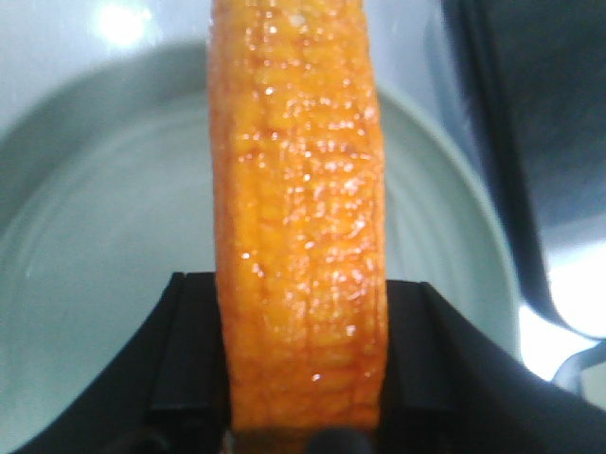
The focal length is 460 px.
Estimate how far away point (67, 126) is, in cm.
15.6
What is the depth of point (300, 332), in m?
0.080
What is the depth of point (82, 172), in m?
0.164
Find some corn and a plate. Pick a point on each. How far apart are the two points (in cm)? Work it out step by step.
Corn: pixel (297, 227), depth ~ 8.1 cm
Plate: pixel (85, 236), depth ~ 16.6 cm
Gap in the image plane ~ 7.7 cm
Depth gap = 16.6 - 8.1 = 8.5 cm
Distance = sqrt(gap in the image plane**2 + depth gap**2) = sqrt(7.7**2 + 8.5**2) = 11.5 cm
